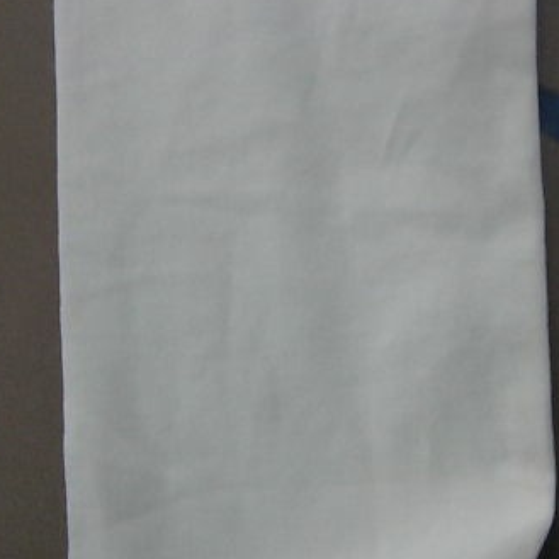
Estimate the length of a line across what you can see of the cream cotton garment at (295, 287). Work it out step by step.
Actual size ~ 12.5 cm
Opposite edges: (62, 291), (543, 284)
Apparent size = sqrt((543 - 62)**2 + (291 - 284)**2) = 481 px
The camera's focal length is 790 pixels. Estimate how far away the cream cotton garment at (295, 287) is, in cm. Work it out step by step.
Depth = focal length * actual size / apparent size = 790 * 12.5 / 481 = 20.5 cm
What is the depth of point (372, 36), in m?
0.20
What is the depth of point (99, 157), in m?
0.21
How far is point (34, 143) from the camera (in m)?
0.22
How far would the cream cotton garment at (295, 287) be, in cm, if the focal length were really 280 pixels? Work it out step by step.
Depth = focal length * actual size / apparent size = 280 * 12.5 / 481 = 7.3 cm
